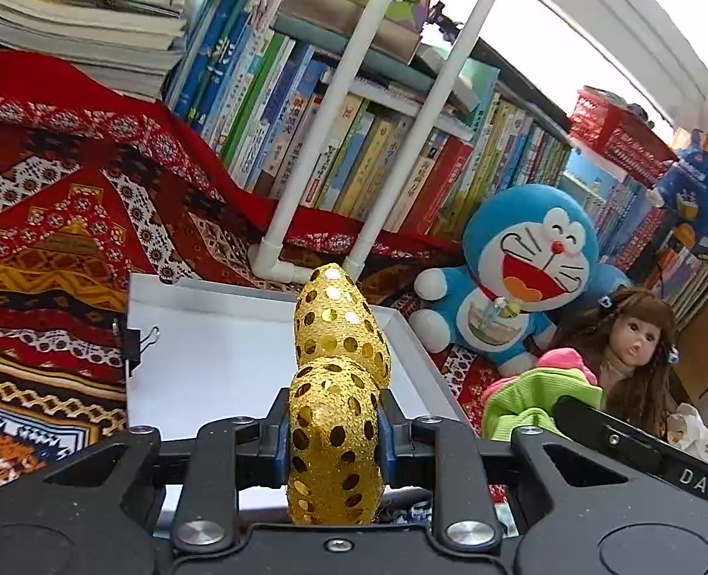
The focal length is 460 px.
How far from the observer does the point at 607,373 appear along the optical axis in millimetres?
513

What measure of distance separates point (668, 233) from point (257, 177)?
2.535ft

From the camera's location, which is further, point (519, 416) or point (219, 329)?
point (219, 329)

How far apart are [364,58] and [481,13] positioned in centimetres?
14.3

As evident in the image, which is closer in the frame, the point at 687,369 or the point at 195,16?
the point at 195,16

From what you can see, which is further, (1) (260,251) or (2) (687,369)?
(2) (687,369)

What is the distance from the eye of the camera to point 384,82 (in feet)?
1.56

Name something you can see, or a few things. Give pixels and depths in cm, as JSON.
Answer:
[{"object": "white tray", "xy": [218, 356], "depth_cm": 38.6}, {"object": "gold sequined bow", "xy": [335, 393], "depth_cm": 12.6}]

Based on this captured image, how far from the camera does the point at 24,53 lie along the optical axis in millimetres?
263

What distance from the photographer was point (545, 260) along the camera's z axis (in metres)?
0.49

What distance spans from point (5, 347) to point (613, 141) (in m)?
0.83

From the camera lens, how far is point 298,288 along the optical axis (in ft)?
1.77

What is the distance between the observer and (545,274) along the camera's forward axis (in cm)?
49.4

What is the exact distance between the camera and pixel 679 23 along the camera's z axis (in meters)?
0.62

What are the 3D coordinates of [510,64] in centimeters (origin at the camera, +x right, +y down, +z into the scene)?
(21.8, -30.7, 55.7)

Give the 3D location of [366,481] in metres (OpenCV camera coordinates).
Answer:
(0.004, 0.055, 0.122)

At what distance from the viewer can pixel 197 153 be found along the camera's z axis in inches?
16.23

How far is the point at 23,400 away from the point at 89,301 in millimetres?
126
